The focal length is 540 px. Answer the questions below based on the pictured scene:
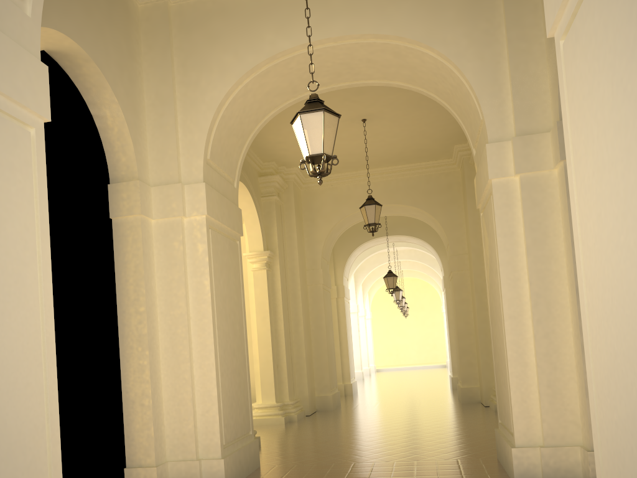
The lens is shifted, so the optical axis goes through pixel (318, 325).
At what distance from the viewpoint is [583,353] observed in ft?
19.1

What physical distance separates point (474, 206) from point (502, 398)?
26.0 feet

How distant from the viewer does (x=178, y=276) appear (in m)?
7.05

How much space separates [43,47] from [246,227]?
7741 mm

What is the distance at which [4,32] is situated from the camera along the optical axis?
3.73 m

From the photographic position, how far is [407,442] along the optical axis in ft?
31.1

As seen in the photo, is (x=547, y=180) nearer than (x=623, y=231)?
No

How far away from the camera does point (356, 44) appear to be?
7.05 meters

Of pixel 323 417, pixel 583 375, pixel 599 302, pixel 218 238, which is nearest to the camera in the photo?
pixel 599 302

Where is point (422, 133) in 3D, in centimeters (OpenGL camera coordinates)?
(243, 451, -1278)

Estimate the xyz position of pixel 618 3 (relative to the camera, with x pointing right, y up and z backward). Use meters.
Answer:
(1.32, 1.42, -2.40)

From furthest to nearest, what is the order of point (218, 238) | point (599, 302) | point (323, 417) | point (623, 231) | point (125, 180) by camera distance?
point (323, 417)
point (218, 238)
point (125, 180)
point (599, 302)
point (623, 231)

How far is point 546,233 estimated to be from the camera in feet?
20.4

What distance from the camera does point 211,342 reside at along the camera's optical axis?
23.1 ft

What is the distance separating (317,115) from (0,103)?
2.60 m

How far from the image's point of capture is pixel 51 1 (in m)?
5.42

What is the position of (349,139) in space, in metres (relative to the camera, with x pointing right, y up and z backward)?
(0.74, 4.39, -12.80)

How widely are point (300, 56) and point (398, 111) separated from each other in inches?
188

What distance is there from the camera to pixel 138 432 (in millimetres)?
6765

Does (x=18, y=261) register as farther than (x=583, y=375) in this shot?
No

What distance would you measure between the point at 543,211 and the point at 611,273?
380 cm

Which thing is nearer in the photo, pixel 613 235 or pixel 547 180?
pixel 613 235

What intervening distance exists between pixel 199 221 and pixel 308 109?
2.60m
